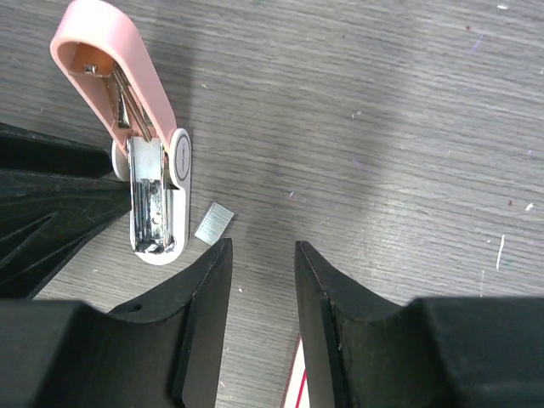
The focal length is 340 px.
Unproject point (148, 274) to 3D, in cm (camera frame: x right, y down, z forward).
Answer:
(-6.2, 3.5, 17.4)

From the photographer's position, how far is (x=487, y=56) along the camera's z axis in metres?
0.148

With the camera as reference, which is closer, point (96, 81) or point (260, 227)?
point (96, 81)

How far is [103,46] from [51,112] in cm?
9.5

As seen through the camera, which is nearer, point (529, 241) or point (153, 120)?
point (153, 120)

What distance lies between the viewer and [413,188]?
159 mm

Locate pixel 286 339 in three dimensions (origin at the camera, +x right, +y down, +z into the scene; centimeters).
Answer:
(1.0, 6.9, 17.5)

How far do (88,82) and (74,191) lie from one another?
0.040 m

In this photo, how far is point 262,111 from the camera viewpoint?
0.518ft

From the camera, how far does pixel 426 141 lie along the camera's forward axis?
0.156 m

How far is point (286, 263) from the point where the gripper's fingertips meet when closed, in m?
0.025

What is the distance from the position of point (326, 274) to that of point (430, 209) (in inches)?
3.47

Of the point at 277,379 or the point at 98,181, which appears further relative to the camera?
the point at 277,379

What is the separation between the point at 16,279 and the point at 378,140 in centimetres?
16.1

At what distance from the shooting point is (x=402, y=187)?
0.160 meters

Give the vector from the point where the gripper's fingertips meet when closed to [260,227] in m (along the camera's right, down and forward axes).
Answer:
(-0.001, -0.008, 0.017)

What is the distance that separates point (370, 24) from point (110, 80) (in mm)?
113

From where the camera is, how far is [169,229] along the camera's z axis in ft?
0.520

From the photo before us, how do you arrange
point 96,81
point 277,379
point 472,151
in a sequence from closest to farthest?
point 96,81
point 472,151
point 277,379

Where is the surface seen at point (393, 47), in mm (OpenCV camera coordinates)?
(57, -73, 150)

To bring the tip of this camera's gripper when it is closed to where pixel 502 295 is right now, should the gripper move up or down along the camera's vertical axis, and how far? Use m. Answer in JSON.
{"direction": "down", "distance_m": 0.026}

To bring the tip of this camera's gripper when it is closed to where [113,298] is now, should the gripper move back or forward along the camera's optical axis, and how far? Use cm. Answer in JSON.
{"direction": "forward", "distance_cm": 2.8}

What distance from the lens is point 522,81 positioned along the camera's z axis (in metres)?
0.149

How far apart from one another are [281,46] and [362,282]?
4.74 inches

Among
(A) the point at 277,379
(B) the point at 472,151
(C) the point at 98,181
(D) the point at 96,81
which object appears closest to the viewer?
(D) the point at 96,81

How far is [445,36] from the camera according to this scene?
0.486 feet

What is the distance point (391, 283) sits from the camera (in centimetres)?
16.7
